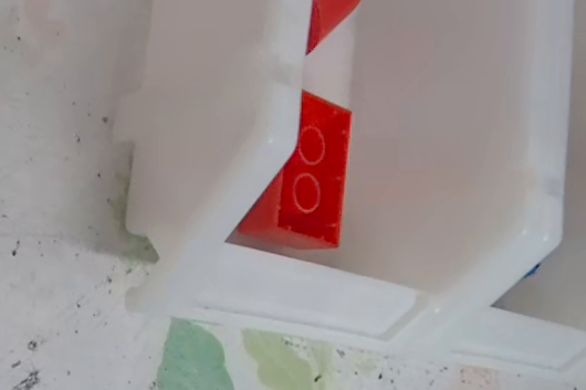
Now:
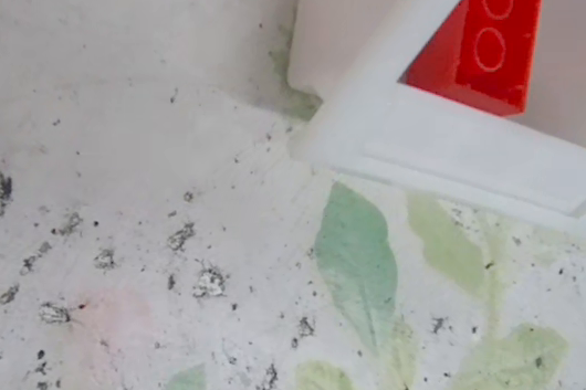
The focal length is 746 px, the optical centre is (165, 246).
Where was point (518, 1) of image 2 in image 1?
[328, 148]
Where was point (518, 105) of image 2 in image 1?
[333, 241]
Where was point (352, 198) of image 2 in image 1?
[190, 330]
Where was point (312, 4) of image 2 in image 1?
[145, 159]
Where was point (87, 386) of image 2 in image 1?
out of view
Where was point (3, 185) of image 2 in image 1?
out of view
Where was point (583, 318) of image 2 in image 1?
out of view
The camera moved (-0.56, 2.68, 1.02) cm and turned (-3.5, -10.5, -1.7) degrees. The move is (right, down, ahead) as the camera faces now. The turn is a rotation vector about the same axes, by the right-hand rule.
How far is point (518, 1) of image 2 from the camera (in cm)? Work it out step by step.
In image 1: (328, 148)
Lens distortion: small, but non-square pixels can throw off triangulation
Depth ≈ 23.5 cm
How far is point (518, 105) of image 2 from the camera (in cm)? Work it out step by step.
In image 1: (333, 241)
Lens distortion: small, but non-square pixels can throw off triangulation
Depth ≈ 23.5 cm
